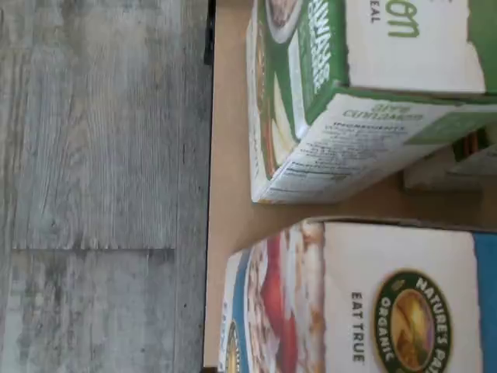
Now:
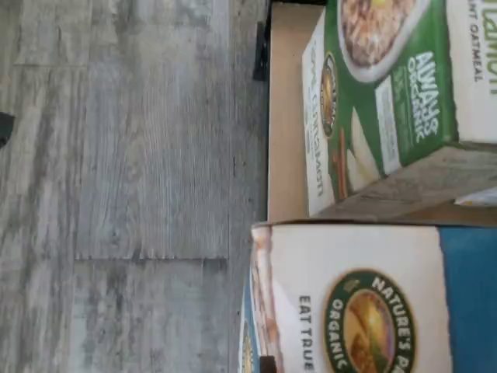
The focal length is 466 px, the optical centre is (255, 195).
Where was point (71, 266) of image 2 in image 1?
[7, 256]
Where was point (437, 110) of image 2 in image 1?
[329, 54]
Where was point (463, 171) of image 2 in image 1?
[373, 130]
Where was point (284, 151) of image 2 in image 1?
[227, 133]
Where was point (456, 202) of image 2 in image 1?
[405, 185]
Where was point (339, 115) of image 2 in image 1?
[266, 85]
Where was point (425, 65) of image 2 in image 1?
[320, 7]
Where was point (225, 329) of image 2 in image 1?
[171, 322]
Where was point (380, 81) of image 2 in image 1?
[291, 37]
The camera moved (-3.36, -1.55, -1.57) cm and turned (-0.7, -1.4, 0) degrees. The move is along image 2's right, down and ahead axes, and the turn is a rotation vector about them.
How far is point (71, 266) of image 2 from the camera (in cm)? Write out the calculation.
Same point in image 1: (7, 256)
Lens distortion: small
With the camera's turn undone = (7, 256) rotated by (0.7, 1.4, 0) degrees = (22, 249)
Disparity in x = 22 - 71 = -49 px
Pixels from centre = 22 - 255 = -233 px
Depth = (focal length * move right - pixels from centre * move ahead) / disparity = (466 * (-3.36) - (-233) * (-1.57)) / (-49) = (-1565.76 - 365.81) / (-49) = -1931.57 / (-49) = 39.4 cm
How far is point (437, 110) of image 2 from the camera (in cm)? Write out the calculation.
Same point in image 1: (329, 54)
Lens distortion: small
With the camera's turn undone = (329, 54) rotated by (0.7, 1.4, 0) degrees = (341, 47)
Disparity in x = 341 - 437 = -96 px
Pixels from centre = 341 - 255 = 86 px
Depth = (focal length * move right - pixels from centre * move ahead) / disparity = (466 * (-3.36) - 86 * (-1.57)) / (-96) = (-1565.76 - (-135.02)) / (-96) = -1430.74 / (-96) = 14.9 cm
